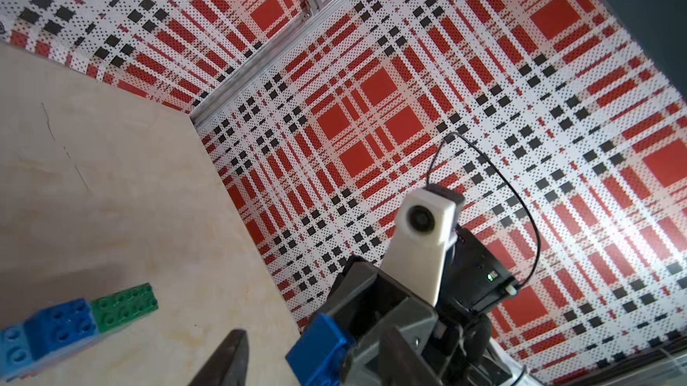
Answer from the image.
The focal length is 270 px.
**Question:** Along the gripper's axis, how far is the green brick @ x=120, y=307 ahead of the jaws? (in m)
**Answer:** 0.13

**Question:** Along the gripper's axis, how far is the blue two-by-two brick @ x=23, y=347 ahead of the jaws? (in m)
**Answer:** 0.07

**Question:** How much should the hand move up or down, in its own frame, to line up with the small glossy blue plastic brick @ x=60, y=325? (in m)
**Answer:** down 0.10

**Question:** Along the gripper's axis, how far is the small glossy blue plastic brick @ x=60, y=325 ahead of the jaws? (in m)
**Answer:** 0.08

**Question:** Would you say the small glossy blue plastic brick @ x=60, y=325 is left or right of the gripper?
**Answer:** left

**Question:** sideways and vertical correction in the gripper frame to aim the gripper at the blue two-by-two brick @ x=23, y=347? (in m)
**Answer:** left 0.22; down 0.10

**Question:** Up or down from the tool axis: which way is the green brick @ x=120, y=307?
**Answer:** down

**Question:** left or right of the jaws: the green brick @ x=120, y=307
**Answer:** left

